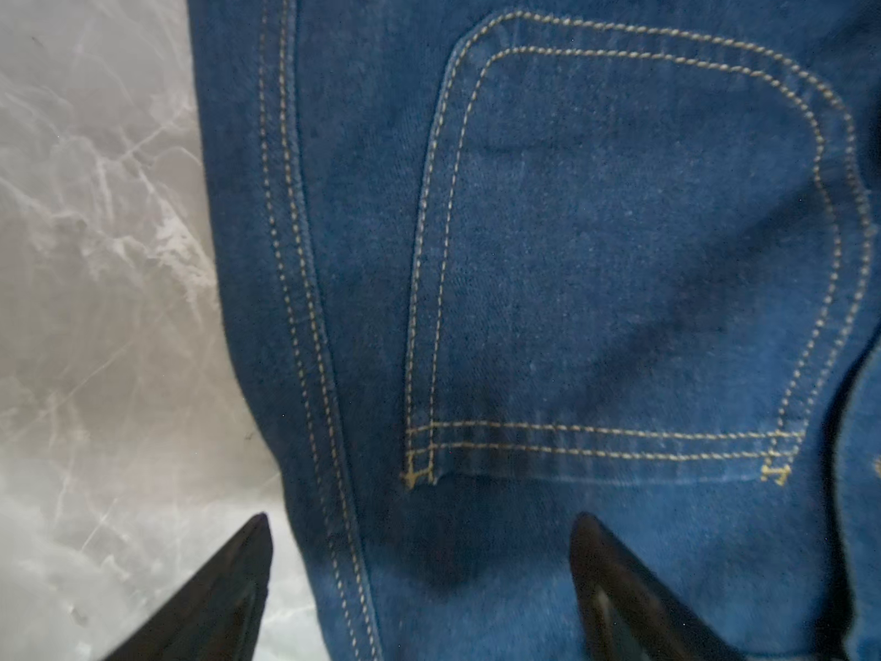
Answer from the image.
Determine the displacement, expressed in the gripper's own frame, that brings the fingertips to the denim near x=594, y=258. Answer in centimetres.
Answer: Right: 4.9cm, up: 5.7cm, forward: 3.9cm.
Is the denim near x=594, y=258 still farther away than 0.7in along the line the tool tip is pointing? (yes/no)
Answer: Yes.
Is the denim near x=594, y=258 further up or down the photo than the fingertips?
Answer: Up.
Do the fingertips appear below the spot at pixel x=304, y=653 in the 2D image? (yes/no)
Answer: No.
